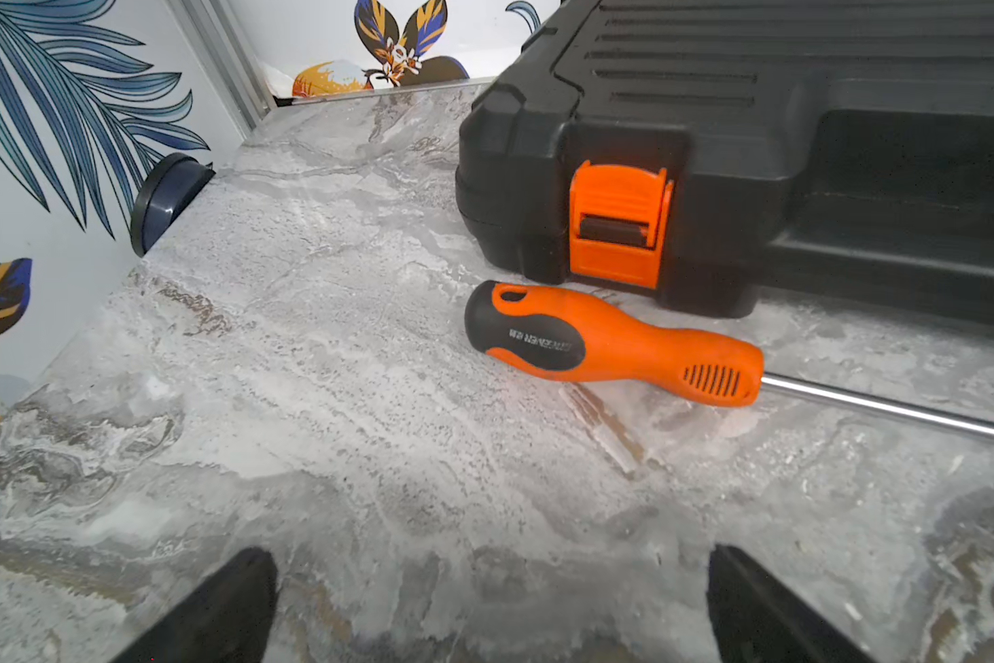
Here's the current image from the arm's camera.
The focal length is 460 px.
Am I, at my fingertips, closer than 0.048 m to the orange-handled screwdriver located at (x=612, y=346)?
No

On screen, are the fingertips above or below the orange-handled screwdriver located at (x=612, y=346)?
Below

